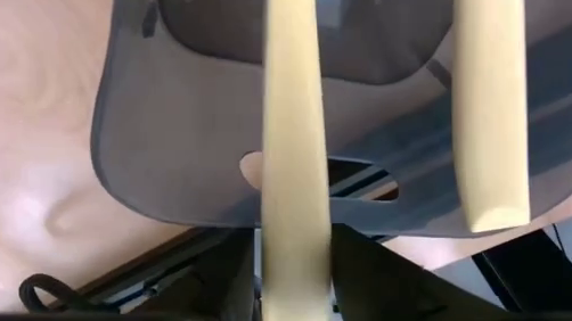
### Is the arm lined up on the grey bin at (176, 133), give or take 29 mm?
no

